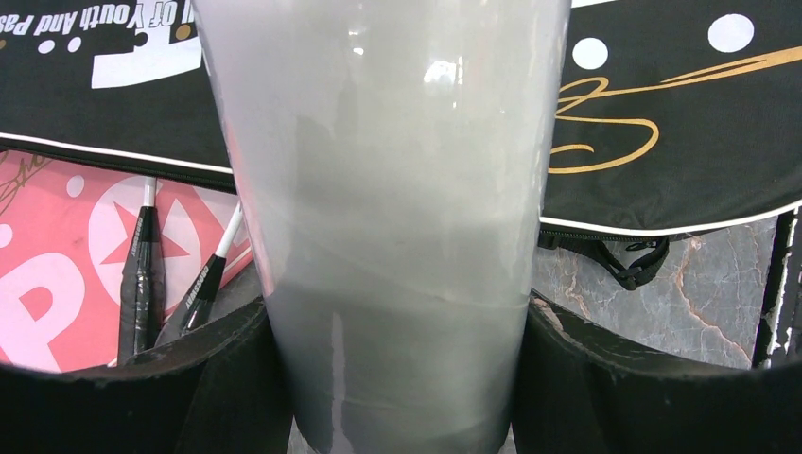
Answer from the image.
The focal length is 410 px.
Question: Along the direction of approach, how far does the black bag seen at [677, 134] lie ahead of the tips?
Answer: ~9.8 cm

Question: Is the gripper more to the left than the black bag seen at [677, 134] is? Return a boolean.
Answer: True

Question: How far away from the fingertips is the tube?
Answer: ~10.0 cm

